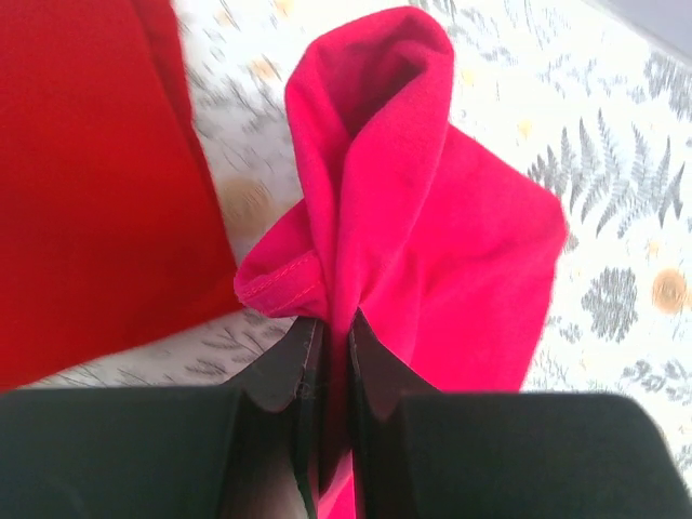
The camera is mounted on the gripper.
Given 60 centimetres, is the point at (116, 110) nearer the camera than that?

Yes

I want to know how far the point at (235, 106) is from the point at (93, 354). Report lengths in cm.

17.5 centimetres

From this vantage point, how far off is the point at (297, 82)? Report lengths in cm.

13.0 centimetres

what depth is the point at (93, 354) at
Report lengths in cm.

25.3 centimetres

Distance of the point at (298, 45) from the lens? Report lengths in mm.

276 millimetres

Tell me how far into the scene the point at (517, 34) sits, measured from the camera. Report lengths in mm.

313 millimetres

